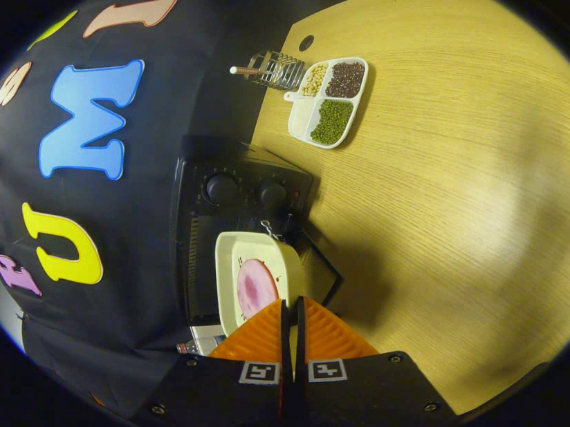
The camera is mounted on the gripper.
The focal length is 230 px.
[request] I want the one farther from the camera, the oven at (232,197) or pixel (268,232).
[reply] That would be pixel (268,232).
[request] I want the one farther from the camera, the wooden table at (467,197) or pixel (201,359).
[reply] That would be the wooden table at (467,197).
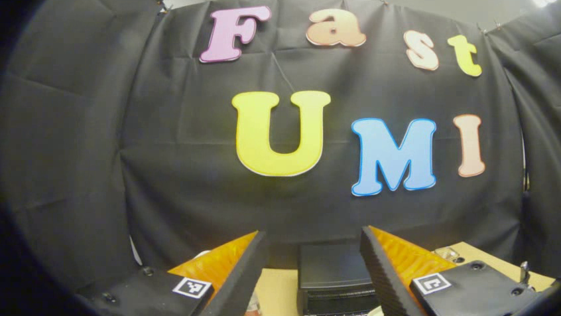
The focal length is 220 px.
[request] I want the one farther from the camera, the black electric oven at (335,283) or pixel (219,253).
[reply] That would be the black electric oven at (335,283).
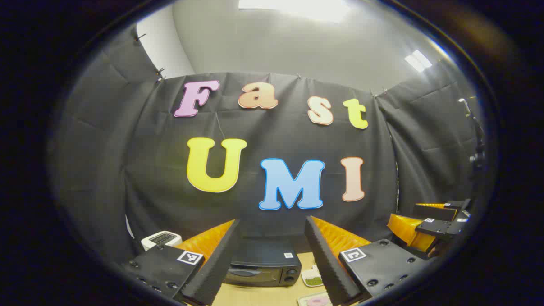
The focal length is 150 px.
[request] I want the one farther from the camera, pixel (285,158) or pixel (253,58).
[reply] That would be pixel (253,58).
